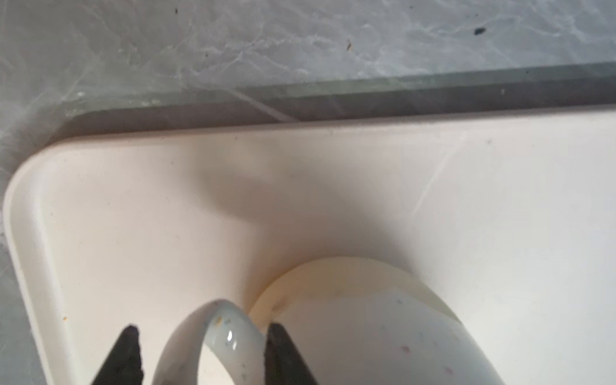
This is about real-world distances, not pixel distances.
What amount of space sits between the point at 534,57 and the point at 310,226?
9.4 cm

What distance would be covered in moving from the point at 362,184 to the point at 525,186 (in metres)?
0.06

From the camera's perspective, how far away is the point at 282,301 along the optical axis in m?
0.16

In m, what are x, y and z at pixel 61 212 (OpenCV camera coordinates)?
(-0.099, 0.009, 0.141)

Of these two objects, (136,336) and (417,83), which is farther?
(417,83)

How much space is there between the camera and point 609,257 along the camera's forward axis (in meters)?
0.19

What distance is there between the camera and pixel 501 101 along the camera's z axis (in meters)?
0.16

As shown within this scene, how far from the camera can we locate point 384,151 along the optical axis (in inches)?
6.07

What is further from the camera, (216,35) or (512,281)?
(512,281)

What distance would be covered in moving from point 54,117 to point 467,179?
0.514 feet

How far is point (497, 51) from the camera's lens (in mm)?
149

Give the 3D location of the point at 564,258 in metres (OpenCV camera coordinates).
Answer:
(0.095, 0.021, 0.191)

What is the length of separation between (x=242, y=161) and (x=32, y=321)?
0.361 ft

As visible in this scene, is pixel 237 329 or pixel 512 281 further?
pixel 512 281

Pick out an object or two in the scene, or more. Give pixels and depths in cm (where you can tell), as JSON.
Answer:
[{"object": "speckled white mug", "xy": [382, 362]}, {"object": "tray", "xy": [26, 217], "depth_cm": 13.5}]

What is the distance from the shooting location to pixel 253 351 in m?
0.13

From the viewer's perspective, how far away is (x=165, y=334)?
179 millimetres

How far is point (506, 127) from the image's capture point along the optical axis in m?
0.16
